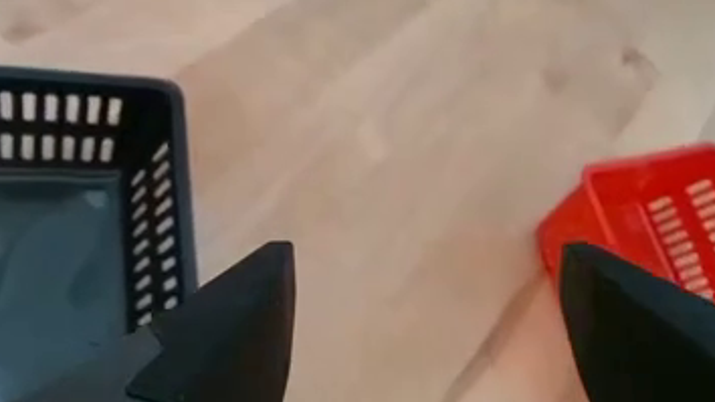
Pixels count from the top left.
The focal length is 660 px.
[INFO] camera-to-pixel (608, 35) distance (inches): 17.3
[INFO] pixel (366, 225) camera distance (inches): 12.0
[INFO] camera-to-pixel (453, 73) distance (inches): 14.3
